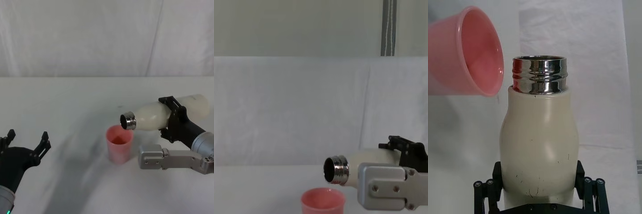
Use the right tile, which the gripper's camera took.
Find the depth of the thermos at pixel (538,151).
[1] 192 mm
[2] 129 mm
2

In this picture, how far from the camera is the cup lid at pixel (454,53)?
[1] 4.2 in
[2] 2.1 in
1

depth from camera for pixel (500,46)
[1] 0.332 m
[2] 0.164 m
2

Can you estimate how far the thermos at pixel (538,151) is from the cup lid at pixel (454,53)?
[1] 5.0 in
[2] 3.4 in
2

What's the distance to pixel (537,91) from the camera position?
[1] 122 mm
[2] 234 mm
1

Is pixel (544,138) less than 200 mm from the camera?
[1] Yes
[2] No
1

